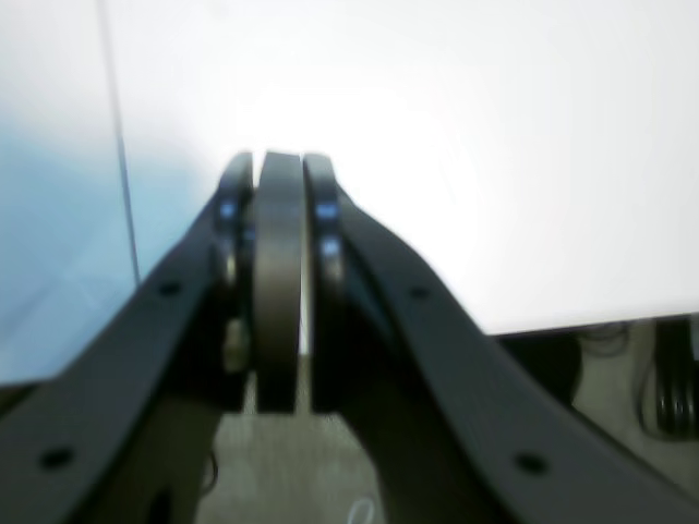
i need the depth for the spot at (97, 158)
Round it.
About 19 centimeters.
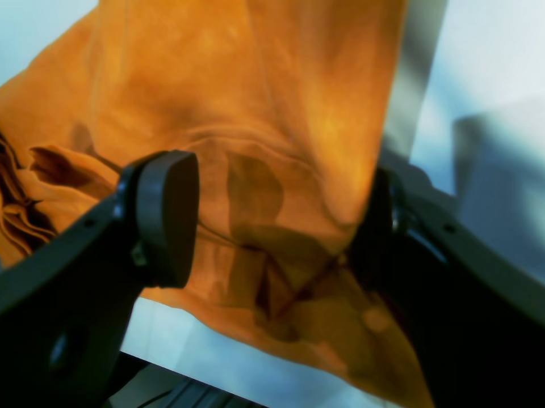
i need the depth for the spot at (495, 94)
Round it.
About 8 centimeters.
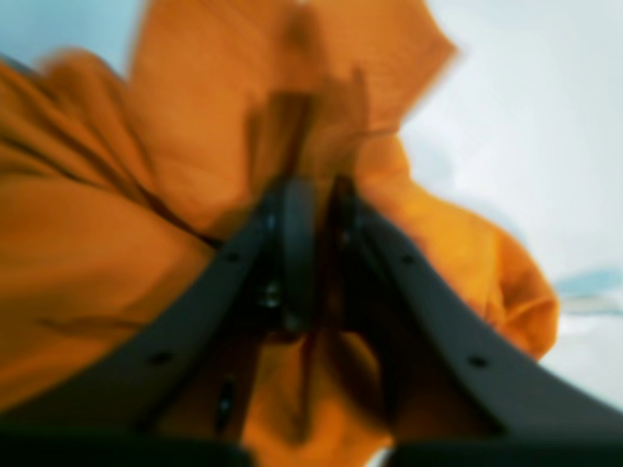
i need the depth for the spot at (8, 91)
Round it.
About 12 centimeters.
